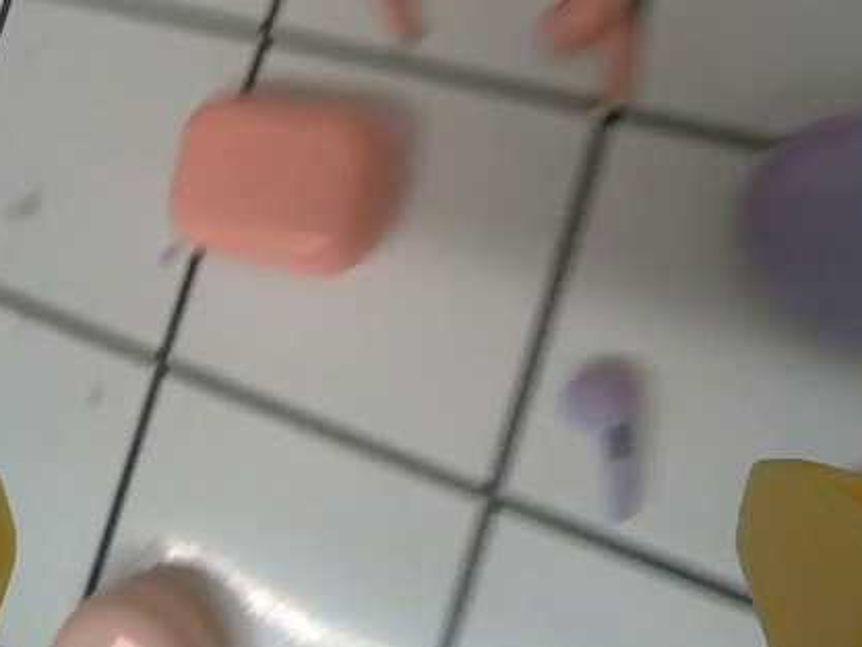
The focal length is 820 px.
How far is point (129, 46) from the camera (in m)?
0.255
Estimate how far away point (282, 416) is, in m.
0.221
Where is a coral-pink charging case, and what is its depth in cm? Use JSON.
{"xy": [288, 178], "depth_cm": 21.0}
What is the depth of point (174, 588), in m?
0.224
